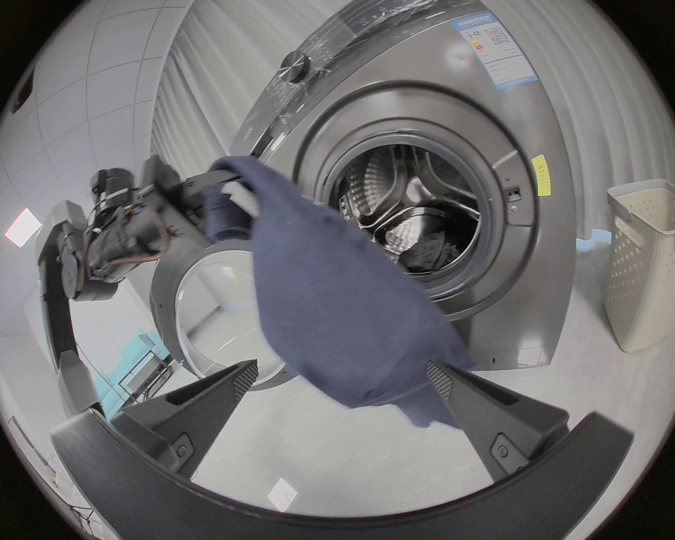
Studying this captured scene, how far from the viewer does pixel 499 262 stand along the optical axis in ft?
0.788

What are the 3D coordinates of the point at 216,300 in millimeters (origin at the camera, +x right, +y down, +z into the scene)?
(-268, 68, 354)

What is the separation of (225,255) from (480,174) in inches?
18.41

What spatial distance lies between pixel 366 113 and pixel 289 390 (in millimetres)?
969

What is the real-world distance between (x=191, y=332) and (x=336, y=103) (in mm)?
535

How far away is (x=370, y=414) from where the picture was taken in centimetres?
47.0

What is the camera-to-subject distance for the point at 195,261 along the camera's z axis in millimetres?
324

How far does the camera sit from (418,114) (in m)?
0.191

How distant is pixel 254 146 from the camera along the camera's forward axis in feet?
1.070

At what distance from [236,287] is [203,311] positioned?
10.3 cm

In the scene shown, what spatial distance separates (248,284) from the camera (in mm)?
358

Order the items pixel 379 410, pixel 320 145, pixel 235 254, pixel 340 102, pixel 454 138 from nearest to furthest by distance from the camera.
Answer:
pixel 454 138 < pixel 340 102 < pixel 320 145 < pixel 235 254 < pixel 379 410

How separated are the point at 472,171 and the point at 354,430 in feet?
2.240

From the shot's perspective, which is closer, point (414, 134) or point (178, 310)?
point (414, 134)

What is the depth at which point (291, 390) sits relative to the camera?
72.3 centimetres

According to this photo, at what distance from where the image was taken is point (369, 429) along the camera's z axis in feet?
1.393

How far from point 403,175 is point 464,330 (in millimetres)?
447

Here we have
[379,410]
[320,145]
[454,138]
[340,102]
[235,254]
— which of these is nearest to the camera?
[454,138]

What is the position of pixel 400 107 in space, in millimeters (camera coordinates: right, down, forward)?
(86, -227, 195)

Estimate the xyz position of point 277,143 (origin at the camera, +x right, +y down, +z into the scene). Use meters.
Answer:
(-0.121, -0.252, 0.310)

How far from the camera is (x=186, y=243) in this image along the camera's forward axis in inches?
12.20

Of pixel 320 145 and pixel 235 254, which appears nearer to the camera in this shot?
pixel 320 145

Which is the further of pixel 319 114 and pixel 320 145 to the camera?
pixel 320 145
